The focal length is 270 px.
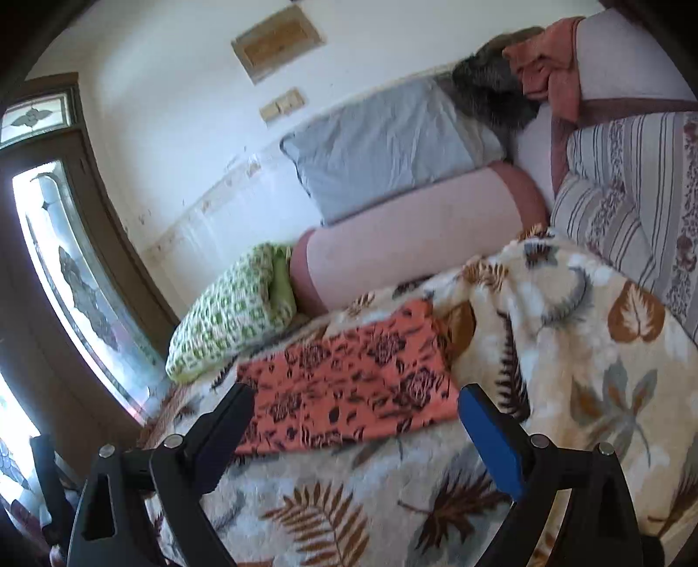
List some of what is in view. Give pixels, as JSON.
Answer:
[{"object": "glass door", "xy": [66, 284]}]

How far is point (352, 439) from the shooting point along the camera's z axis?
1.117 ft

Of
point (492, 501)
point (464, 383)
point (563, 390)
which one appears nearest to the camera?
point (492, 501)

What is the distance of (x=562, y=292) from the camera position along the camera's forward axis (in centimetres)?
37.3

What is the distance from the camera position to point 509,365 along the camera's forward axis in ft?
1.090

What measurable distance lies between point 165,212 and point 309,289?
0.939 m

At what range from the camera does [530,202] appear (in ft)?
1.921

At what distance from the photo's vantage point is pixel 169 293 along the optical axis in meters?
1.222

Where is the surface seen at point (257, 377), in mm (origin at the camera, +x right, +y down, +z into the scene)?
(-218, 159, 566)

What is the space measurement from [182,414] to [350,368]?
1.852 ft

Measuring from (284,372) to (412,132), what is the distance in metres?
0.750

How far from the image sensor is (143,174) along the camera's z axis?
0.927 metres

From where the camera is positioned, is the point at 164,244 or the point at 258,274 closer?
the point at 258,274

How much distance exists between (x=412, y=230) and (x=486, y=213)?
8.41 inches

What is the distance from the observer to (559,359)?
24.8 centimetres

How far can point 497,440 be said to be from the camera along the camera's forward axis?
7.3 centimetres

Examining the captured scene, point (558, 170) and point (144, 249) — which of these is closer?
point (558, 170)

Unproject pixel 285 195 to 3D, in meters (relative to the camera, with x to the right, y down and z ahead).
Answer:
(-0.265, -0.433, 0.945)
